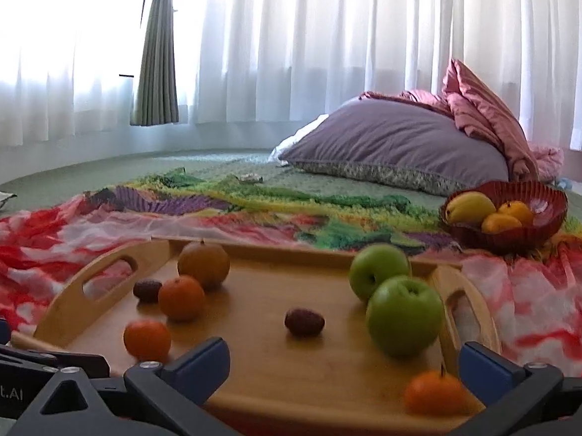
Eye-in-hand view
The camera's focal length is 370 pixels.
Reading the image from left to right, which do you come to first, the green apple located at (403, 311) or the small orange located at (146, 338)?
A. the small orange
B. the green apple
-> A
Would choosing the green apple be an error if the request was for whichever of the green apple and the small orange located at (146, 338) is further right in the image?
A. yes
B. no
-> B
